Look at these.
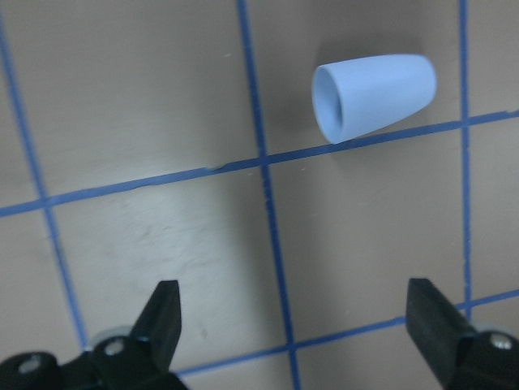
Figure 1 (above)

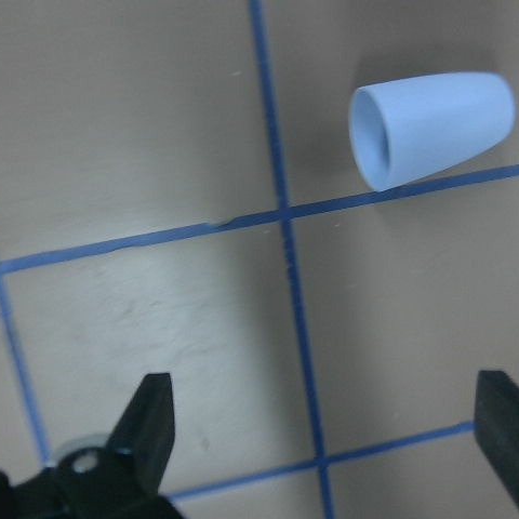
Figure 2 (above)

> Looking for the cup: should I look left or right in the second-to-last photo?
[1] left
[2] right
[2] right
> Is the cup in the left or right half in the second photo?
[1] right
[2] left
[1] right
